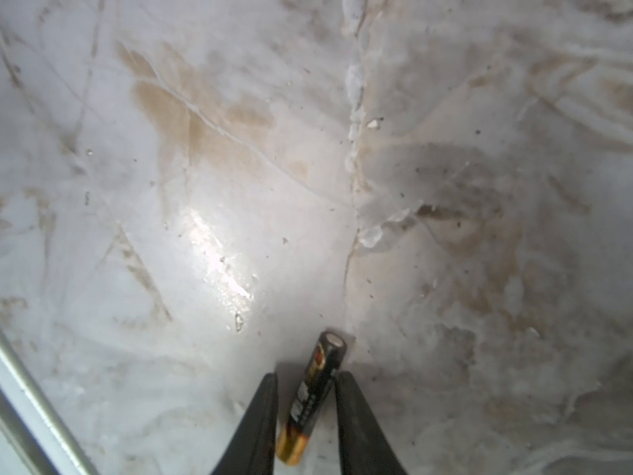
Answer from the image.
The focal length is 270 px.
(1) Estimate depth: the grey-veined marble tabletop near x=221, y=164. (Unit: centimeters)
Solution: The camera is 9.3 cm from the grey-veined marble tabletop near x=221, y=164.
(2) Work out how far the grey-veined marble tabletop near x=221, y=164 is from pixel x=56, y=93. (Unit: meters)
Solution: Around 0.063 m.
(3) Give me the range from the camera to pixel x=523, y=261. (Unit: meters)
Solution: 0.096 m or so.
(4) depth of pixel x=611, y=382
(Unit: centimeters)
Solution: Around 10.0 cm.
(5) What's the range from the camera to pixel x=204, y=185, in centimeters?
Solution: That's 9.3 cm.
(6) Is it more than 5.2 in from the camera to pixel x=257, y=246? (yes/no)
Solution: no
